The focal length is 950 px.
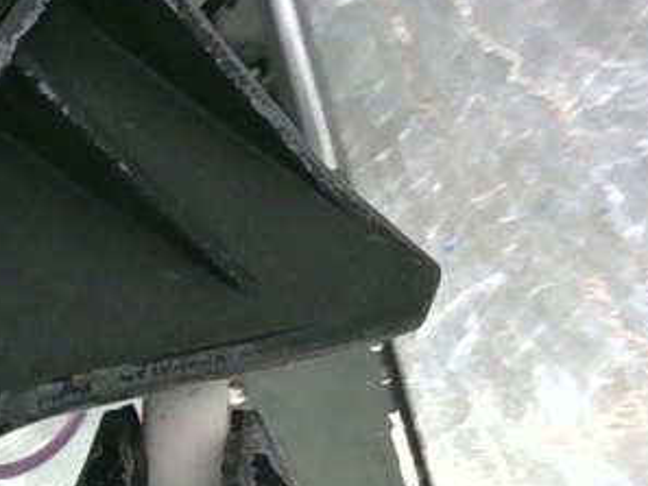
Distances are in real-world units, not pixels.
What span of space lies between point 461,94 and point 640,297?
0.105 meters

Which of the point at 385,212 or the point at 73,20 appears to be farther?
the point at 385,212

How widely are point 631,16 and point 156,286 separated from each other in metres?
0.241

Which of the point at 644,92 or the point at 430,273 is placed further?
the point at 644,92

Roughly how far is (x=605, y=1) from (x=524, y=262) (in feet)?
0.290

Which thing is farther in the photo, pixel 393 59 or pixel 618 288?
pixel 393 59

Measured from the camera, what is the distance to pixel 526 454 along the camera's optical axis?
0.314 metres

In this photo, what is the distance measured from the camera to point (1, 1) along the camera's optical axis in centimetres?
10.7

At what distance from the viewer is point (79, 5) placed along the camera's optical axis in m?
0.124

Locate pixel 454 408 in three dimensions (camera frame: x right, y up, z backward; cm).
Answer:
(4.5, -5.9, -33.7)

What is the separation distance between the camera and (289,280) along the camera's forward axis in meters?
0.137

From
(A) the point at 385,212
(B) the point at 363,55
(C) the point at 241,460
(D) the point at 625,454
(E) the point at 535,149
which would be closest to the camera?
(C) the point at 241,460

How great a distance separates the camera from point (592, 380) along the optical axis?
30.3 cm

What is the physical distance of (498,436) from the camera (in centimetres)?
32.2

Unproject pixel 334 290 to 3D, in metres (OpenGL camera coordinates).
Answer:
(0.001, -0.007, -0.142)

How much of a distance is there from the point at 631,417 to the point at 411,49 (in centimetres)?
16.7

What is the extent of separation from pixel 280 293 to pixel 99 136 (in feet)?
0.116

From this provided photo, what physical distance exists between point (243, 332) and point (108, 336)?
0.020 meters

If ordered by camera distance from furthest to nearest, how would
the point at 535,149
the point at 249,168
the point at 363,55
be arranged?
the point at 363,55, the point at 535,149, the point at 249,168

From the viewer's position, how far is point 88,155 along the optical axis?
0.117 meters

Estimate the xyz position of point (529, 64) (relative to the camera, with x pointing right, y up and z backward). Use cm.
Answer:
(6.9, 6.1, -34.3)

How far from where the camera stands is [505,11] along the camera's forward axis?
0.355m

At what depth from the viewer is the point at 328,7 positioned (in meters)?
0.421
